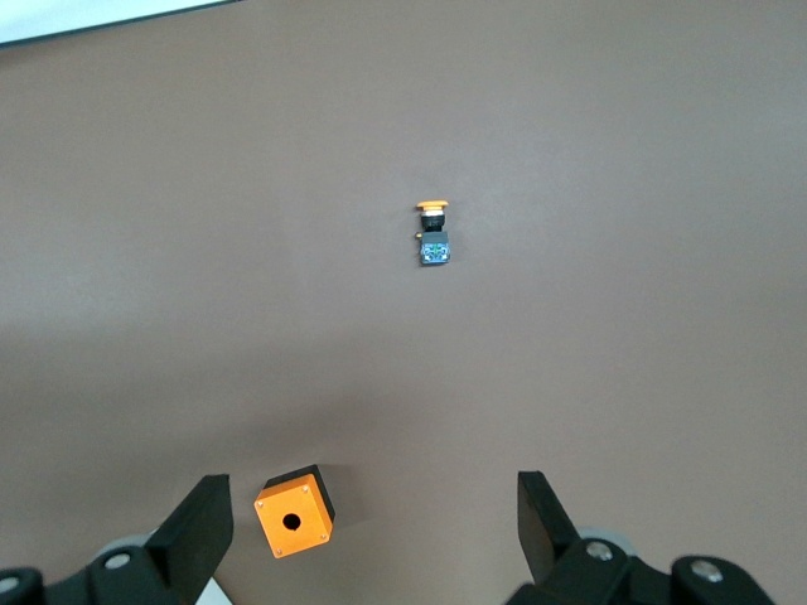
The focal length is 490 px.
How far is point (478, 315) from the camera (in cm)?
63.6
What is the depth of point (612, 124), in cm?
61.7
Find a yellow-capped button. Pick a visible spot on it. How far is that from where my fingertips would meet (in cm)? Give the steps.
Where the fingertips would meet: pixel (374, 482), depth: about 16.4 cm
Yellow-capped button: pixel (431, 235), depth: about 60.0 cm
Ahead = object depth - fingertip depth = 60.0 - 16.4 = 43.6 cm
Right of the fingertips: about 4.2 cm
Down from the fingertips: about -14.5 cm
Total distance = sqrt(ahead^2 + right^2 + down^2) = sqrt(43.6^2 + 4.2^2 + (-14.5)^2) = 46.1 cm
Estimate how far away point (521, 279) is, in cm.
63.3
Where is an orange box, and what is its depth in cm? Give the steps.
Pixel: (296, 511)
Edges: (283, 478), (307, 548)
Apparent span = sqrt((307 - 283)^2 + (548 - 478)^2) = 74 px
Real span: about 9.0 cm
Distance from the camera = focal length * real span / apparent span = 490 * 9.0 / 74 = 59.6 cm
